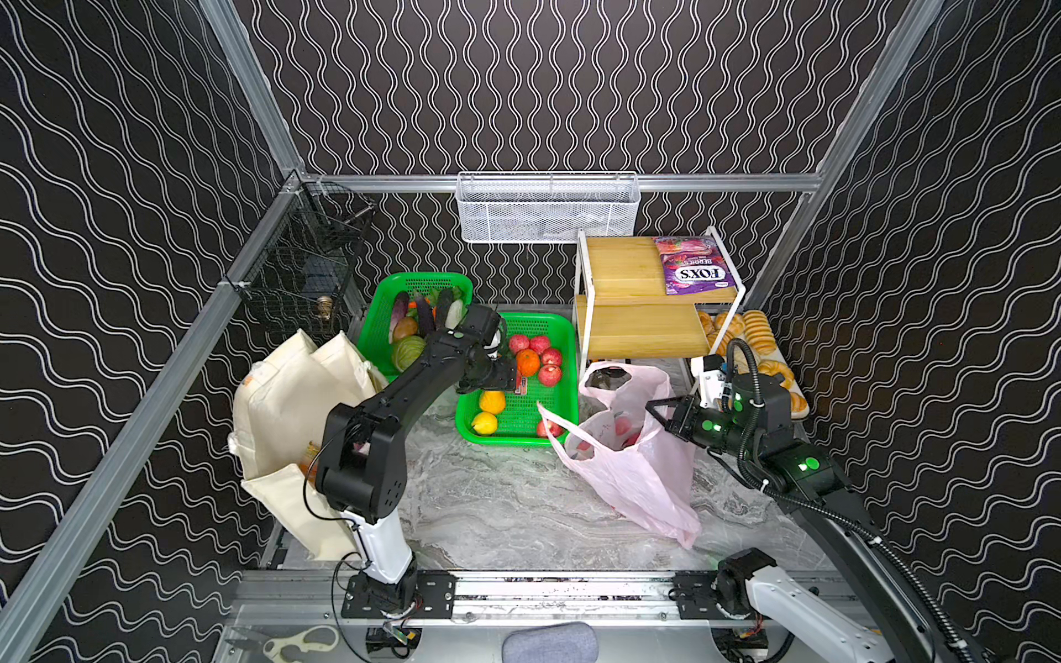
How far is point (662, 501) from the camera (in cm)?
71.4
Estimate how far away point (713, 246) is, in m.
0.83
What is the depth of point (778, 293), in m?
1.14
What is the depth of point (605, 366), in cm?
71.5
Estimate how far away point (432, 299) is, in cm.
117.8
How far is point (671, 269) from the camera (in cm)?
80.3
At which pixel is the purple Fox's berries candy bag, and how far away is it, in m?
(691, 264), 0.798 m
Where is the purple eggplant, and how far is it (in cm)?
(400, 308), 117.3 cm
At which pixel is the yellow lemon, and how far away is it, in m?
(484, 422), 0.929 m
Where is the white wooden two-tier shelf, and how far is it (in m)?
(636, 299), 0.790 m
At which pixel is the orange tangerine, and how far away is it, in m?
(529, 360), 1.030 m
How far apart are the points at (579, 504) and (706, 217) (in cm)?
76.2
